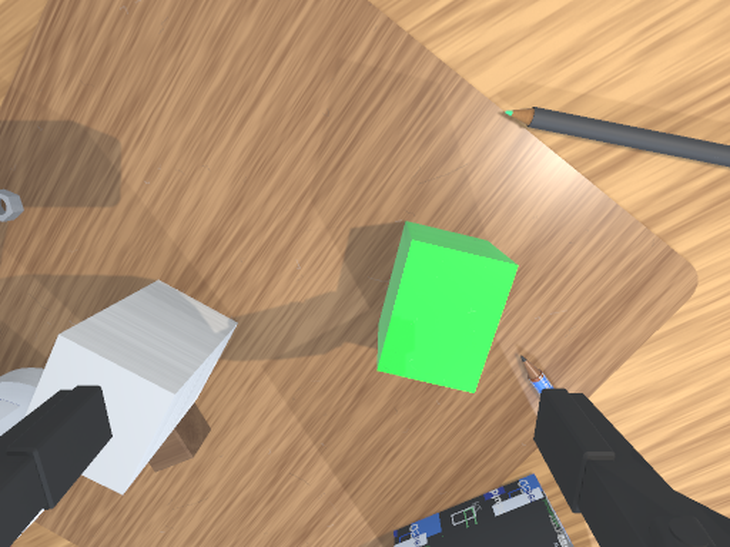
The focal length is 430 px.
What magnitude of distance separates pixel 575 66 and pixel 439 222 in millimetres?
86

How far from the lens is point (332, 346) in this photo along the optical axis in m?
0.22

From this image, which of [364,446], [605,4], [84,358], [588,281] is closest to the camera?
[84,358]

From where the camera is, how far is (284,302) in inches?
8.36

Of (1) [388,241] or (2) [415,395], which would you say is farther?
(2) [415,395]

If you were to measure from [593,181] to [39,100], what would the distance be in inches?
9.92

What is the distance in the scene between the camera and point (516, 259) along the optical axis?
0.661 feet

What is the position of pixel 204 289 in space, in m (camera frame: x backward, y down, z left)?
(-0.212, 0.008, 0.080)

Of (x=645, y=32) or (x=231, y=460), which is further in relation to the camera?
(x=231, y=460)

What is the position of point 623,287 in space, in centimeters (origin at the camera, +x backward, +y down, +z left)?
(-20.3, 0.6, -12.3)

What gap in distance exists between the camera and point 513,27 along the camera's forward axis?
0.580 feet

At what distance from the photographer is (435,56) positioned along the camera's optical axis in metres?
0.18

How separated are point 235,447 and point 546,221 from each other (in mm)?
201

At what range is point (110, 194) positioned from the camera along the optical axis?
0.20 metres

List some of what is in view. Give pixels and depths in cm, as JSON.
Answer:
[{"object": "block", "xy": [139, 372], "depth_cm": 15.1}, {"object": "nut", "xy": [10, 204], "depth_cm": 19.8}, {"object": "pen", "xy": [623, 136], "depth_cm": 17.7}]

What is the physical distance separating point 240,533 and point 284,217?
0.626ft

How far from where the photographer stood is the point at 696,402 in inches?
8.59

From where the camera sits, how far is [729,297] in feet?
0.67
